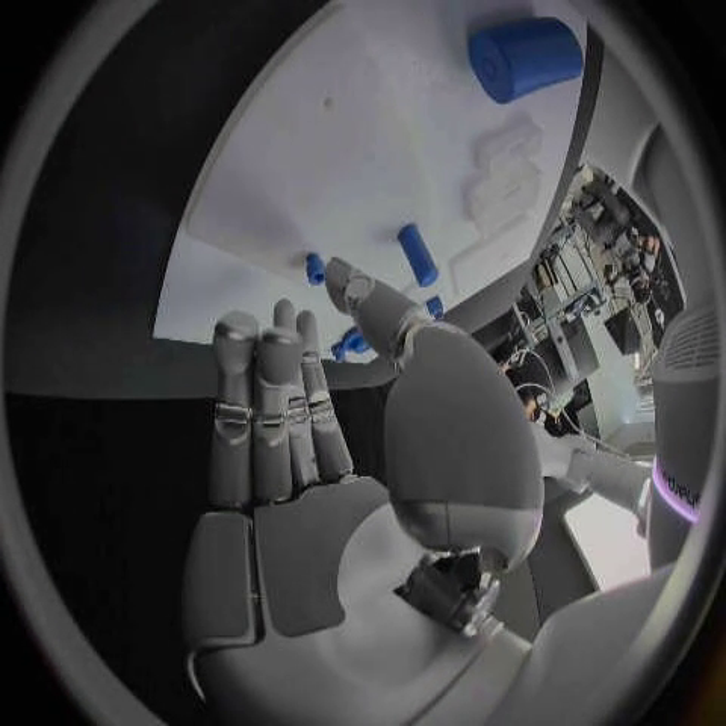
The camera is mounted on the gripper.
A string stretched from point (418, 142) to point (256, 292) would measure 15 cm.
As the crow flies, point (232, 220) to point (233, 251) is 2 cm.
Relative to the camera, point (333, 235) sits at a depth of 13 cm.
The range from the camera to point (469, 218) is 16 cm.
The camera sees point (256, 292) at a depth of 15 cm.
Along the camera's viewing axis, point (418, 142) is 9 cm out.
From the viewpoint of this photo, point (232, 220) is 9 cm away.
